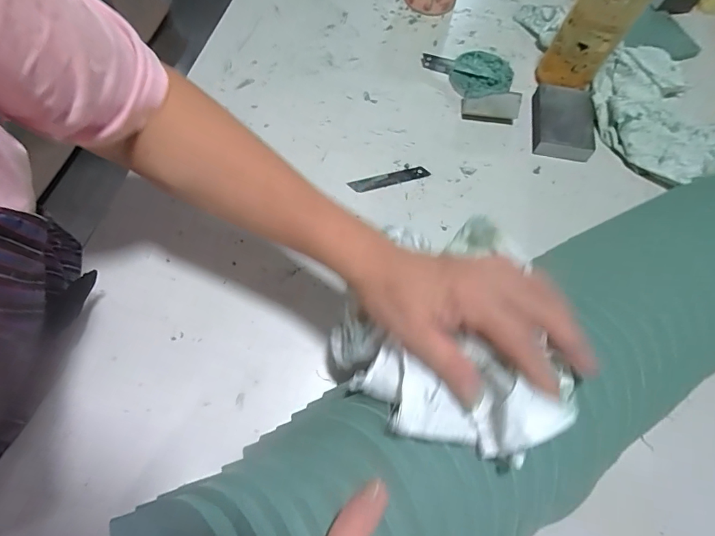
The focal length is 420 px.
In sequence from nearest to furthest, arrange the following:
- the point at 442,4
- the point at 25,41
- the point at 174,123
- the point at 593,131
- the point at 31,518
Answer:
the point at 25,41 → the point at 174,123 → the point at 31,518 → the point at 593,131 → the point at 442,4

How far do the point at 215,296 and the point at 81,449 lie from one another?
0.576ft

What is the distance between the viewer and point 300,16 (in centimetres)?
62.4

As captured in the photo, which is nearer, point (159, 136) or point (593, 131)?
point (159, 136)

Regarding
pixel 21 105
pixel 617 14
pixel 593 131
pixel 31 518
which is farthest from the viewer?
pixel 593 131

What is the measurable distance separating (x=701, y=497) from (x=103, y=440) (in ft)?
1.795

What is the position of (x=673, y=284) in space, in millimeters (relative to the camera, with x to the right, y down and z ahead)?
(257, 13, 347)

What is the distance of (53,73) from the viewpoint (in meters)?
0.220

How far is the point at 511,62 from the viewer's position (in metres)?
0.593

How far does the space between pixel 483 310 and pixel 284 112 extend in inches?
15.55

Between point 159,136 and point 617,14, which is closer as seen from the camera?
point 159,136

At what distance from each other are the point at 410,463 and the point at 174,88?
30.0cm

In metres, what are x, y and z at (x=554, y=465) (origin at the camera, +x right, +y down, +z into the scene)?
(0.126, 0.126, 0.273)

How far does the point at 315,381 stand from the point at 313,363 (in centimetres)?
1.7

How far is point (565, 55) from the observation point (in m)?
0.520

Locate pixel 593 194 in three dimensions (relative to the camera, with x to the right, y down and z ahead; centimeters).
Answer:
(29.0, -9.2, 52.0)

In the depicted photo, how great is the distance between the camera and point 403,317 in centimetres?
26.5

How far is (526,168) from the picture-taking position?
524mm

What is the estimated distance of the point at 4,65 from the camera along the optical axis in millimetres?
195

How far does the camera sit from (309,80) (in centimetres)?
56.4

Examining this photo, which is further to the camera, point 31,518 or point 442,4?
point 442,4

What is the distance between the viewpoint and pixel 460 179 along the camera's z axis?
512 millimetres

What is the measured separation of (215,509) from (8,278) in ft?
0.603
